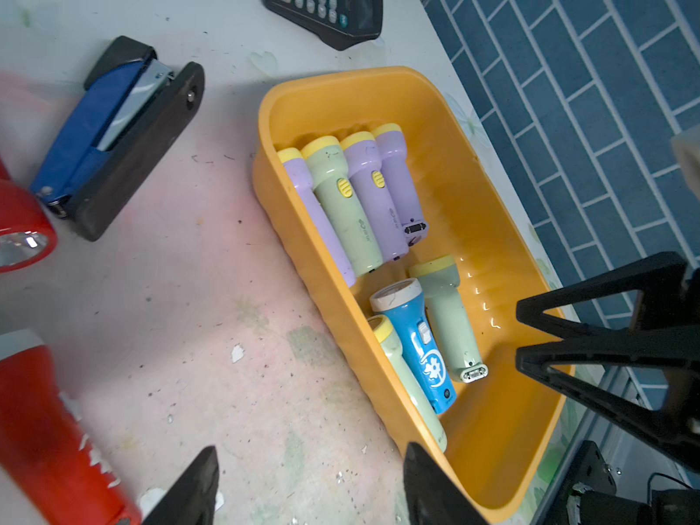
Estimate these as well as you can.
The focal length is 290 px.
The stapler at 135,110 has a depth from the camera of 8.4 inches.
